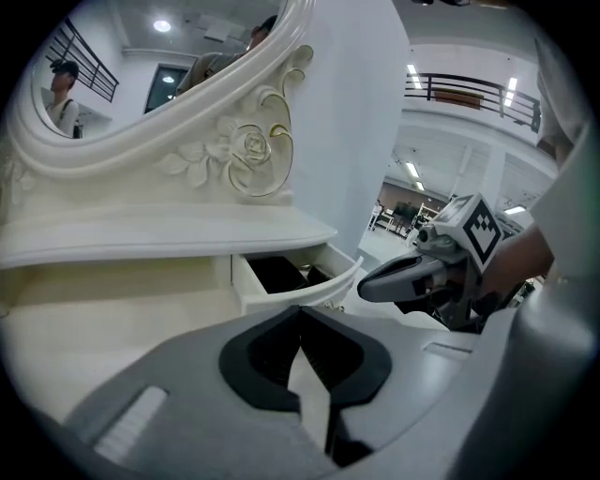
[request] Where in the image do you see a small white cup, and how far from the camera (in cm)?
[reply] No small white cup in view, so I can't say.
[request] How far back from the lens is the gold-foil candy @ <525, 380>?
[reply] I don't see the gold-foil candy anywhere in the frame.
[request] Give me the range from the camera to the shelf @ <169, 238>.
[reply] The camera sees the shelf @ <169, 238> at a depth of 9.5 cm.
